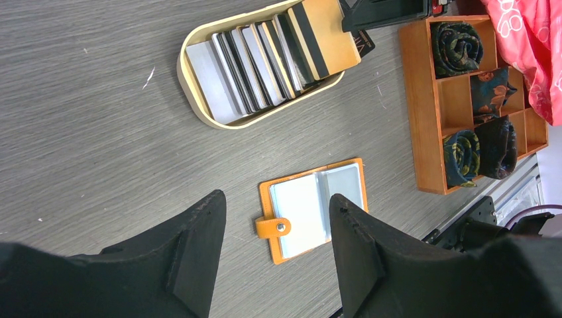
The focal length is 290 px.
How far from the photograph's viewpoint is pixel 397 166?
44.9 cm

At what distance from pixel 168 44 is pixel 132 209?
0.169 meters

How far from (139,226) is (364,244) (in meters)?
0.265

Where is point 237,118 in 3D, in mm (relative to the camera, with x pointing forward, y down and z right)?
(306, -46, -46)

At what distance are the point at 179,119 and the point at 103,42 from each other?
0.316 ft

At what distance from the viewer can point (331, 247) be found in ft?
1.304

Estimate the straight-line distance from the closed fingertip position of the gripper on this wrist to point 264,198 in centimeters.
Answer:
19.5

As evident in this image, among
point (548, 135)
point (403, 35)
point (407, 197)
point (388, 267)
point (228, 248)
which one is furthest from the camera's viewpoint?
point (548, 135)

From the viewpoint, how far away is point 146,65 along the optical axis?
0.919ft

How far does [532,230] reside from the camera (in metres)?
0.422

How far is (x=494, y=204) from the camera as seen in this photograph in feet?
1.889

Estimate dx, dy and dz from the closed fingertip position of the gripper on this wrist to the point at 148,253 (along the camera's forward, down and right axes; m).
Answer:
(-0.082, 0.004, -0.029)

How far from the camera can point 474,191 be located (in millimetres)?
552

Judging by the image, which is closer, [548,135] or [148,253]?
[148,253]

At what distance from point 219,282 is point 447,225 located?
422mm

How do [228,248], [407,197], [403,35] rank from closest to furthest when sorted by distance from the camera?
[228,248], [403,35], [407,197]

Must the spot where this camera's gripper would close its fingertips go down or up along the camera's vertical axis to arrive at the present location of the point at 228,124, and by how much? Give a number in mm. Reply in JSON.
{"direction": "up", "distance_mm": 58}

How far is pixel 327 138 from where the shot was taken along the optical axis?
0.385 meters

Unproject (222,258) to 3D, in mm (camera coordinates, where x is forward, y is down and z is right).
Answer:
(327, 112, -67)

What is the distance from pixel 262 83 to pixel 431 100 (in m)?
0.262

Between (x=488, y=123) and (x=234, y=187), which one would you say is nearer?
(x=234, y=187)

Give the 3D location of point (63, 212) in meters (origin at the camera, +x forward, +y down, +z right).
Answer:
(0.256, 0.046, -0.196)

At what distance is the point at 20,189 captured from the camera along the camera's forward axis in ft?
0.792

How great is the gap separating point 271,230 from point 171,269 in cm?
26.2

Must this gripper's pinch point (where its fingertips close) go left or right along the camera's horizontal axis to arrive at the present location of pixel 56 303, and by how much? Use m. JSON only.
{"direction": "left", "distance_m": 0.030}

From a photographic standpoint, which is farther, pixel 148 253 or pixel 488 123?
pixel 488 123

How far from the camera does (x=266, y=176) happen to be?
0.346 meters
